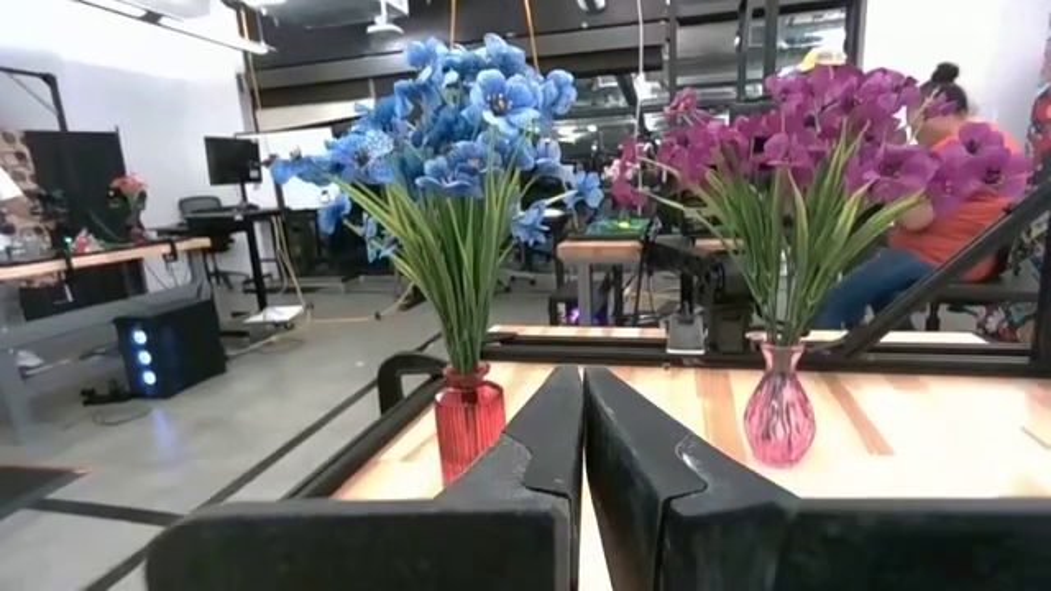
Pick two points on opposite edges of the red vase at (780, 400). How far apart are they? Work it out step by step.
Real size ≈ 10.8 cm
Edges: (780, 347), (780, 467)
Size in pixels = 467 − 347 = 120 px
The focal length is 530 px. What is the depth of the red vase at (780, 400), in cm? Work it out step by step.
Distance from the camera = focal length × real size ÷ size in pixels = 530 × 10.8 ÷ 120 = 47.7 cm
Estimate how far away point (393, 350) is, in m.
3.636
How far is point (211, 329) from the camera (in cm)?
327.0
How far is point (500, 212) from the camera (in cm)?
32.6
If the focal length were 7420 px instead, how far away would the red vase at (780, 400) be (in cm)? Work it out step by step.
Distance from the camera = focal length × real size ÷ size in pixels = 7420 × 10.8 ÷ 120 = 667.8 cm
